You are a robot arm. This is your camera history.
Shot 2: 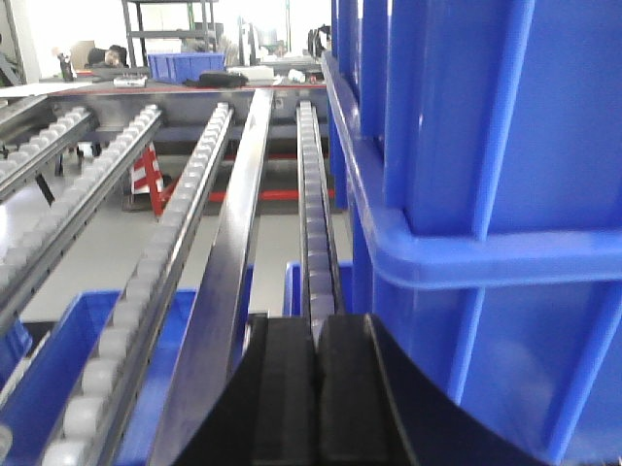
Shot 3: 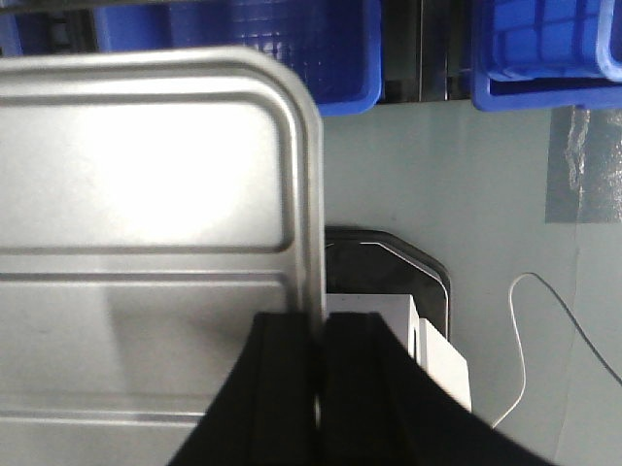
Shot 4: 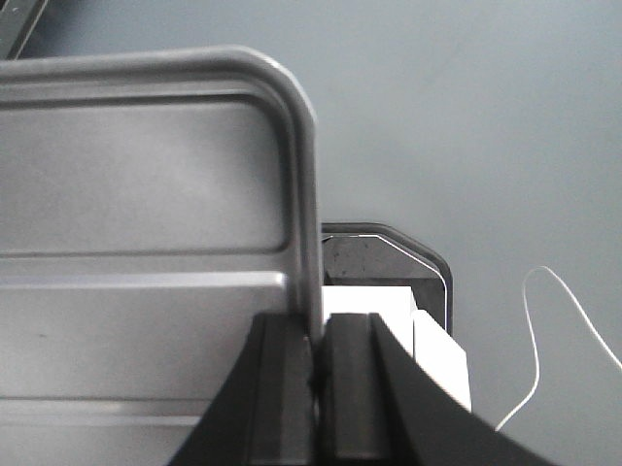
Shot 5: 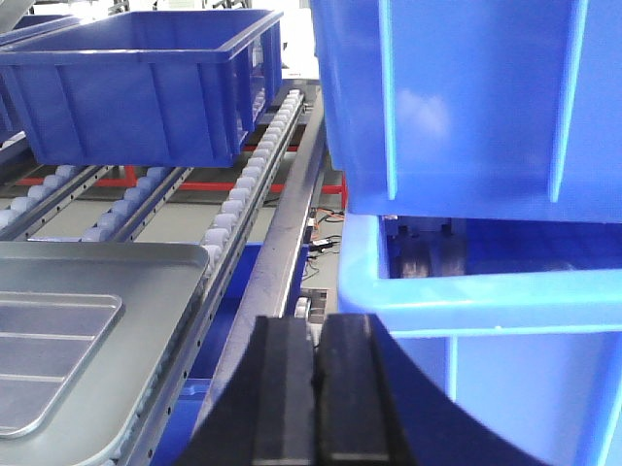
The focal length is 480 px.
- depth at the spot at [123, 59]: 64.9 centimeters
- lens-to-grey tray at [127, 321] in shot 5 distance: 41.6 centimeters
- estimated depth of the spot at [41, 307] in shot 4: 11.6 centimeters
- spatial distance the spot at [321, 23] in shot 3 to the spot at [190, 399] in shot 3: 72.2 centimeters
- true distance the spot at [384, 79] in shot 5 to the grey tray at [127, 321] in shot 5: 31.3 centimeters
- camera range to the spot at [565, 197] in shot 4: 90.9 centimeters
